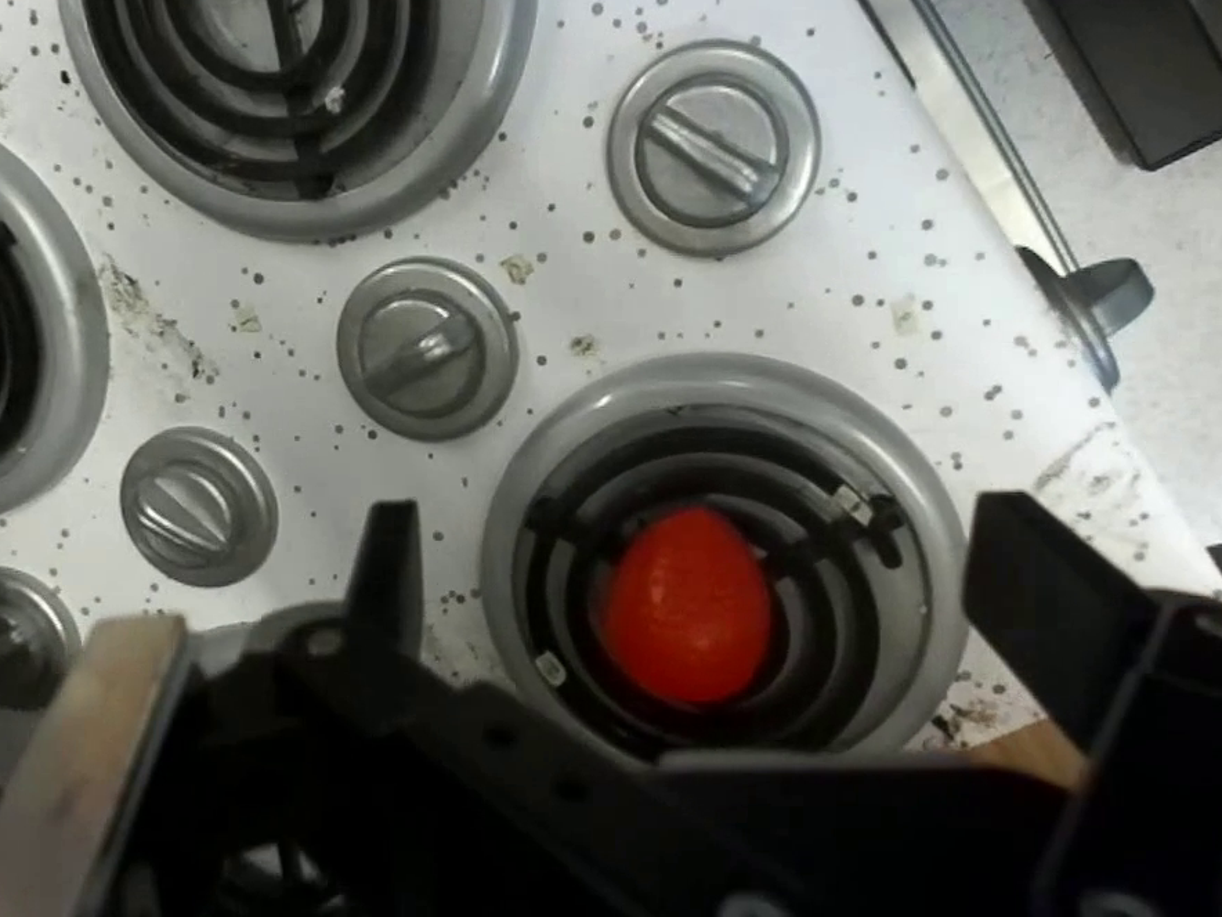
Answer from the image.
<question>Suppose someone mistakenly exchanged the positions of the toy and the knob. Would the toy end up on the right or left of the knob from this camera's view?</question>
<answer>left</answer>
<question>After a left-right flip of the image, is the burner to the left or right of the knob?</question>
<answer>left</answer>
